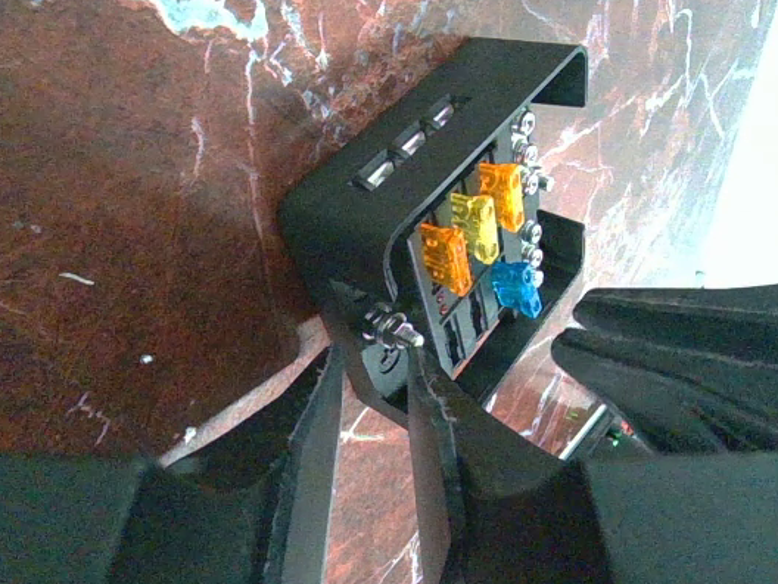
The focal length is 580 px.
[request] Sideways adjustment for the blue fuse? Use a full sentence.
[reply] The lateral move that lines the hand up with the blue fuse is 5 centimeters right.
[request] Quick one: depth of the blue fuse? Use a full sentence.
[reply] From the look of it, the blue fuse is 17 centimeters from the camera.
